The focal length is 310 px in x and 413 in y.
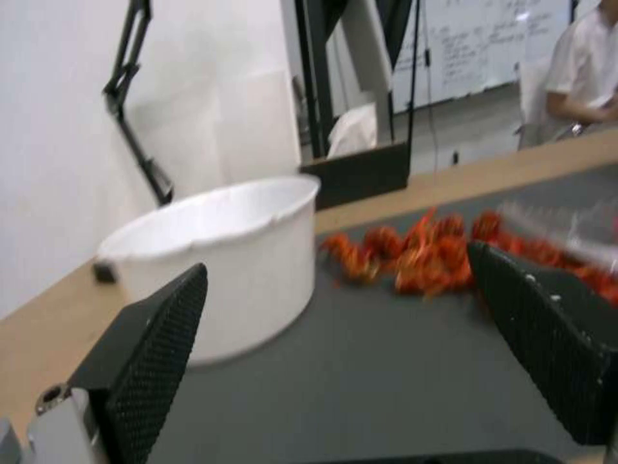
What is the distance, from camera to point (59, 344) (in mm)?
390

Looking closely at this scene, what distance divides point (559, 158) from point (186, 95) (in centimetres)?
80.3

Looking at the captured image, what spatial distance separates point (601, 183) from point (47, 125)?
106.4cm

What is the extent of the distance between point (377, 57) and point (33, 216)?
1143 millimetres

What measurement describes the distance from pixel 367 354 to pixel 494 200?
0.373 m

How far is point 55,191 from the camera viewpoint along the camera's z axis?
28.61 inches

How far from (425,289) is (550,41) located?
2989mm

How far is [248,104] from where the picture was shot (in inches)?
26.34

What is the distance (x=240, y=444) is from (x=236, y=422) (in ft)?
0.059

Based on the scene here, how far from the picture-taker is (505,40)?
2.400 meters

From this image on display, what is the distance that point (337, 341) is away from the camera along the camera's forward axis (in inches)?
11.07

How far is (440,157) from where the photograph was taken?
109.91 inches

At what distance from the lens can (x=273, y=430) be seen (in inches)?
8.43

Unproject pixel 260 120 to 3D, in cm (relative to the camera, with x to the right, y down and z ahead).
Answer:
(-10.5, -18.6, 67.9)

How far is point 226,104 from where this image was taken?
2.204 feet

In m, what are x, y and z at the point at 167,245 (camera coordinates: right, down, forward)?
(-0.183, 0.011, 0.405)

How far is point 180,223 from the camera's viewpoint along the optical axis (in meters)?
0.423

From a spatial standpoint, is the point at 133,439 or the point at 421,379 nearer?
the point at 133,439

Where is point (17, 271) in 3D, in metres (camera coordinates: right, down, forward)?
(-0.715, 0.069, 0.760)

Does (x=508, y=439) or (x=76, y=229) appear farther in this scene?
(x=76, y=229)

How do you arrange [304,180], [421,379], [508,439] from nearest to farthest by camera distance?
[508,439]
[421,379]
[304,180]

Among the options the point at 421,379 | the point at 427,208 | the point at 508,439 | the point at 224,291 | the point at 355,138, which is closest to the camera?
the point at 508,439

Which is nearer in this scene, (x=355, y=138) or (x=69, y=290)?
(x=69, y=290)
